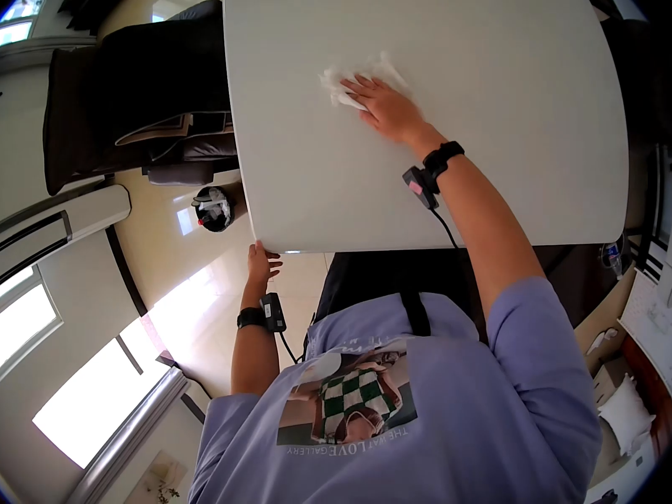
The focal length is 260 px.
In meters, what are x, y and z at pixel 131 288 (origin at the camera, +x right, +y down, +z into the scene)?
(-2.017, 0.370, 1.940)

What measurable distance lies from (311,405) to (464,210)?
279mm

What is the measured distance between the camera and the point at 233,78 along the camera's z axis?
0.427m

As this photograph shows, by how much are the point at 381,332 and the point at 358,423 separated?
0.188 meters

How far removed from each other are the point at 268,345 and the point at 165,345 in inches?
108.21

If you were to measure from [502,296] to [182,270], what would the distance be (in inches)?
101.65

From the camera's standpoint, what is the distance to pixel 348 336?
15.30 inches

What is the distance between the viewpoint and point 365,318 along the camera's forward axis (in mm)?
409

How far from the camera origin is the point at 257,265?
0.522m

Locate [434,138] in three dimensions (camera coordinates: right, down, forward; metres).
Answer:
(0.148, -0.166, 0.336)

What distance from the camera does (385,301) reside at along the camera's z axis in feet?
1.409

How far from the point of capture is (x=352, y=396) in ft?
0.700

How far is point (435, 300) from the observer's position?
1.325 ft

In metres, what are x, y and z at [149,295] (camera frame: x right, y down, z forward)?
(-1.823, 0.434, 2.018)

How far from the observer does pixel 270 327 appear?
42.8 centimetres

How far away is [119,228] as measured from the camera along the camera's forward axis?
67.30 inches
